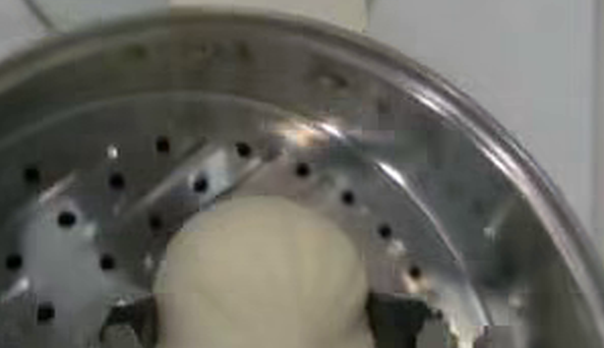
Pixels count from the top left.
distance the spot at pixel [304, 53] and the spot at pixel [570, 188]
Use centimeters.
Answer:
37.3 centimeters
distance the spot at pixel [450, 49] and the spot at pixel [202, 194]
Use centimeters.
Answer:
31.0 centimeters
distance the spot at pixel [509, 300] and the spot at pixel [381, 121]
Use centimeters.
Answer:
9.8 centimeters
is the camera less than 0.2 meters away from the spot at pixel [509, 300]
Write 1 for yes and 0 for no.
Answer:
0
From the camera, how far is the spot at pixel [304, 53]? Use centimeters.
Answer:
23.6 centimeters
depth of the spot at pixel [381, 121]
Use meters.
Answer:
0.264 meters
